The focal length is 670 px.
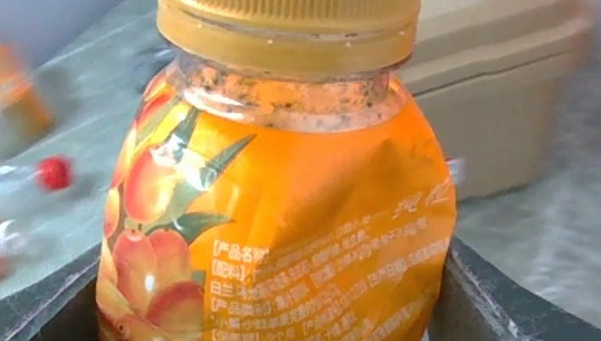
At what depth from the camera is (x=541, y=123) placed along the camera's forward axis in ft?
1.610

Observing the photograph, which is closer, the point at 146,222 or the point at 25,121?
the point at 146,222

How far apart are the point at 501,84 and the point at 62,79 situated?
1.743 ft

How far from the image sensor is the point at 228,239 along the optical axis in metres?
0.094

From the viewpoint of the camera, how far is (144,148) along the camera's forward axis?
0.338 feet

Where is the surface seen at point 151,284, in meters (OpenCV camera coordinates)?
(-0.022, 0.017, 0.100)

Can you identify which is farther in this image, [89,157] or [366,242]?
[89,157]

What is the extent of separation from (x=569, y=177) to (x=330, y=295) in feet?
1.701

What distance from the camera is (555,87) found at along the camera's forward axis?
461 mm

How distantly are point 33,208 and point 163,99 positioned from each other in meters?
0.611

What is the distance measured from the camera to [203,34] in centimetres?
9.3

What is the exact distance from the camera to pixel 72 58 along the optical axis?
2.613 feet

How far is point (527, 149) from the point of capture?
51.7cm

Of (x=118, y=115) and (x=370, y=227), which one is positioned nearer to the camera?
(x=370, y=227)

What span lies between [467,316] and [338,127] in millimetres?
36

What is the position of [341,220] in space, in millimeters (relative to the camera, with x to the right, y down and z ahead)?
(6, 7, 98)

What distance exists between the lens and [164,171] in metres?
0.099

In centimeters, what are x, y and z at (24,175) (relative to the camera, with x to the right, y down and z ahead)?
(-28.2, 0.5, 69.0)

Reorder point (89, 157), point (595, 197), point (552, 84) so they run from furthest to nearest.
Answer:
point (89, 157)
point (595, 197)
point (552, 84)

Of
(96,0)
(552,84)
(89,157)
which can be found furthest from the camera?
(96,0)

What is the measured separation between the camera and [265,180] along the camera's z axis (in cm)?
9.4

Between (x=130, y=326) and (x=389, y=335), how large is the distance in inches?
1.62

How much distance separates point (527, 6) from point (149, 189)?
357 millimetres
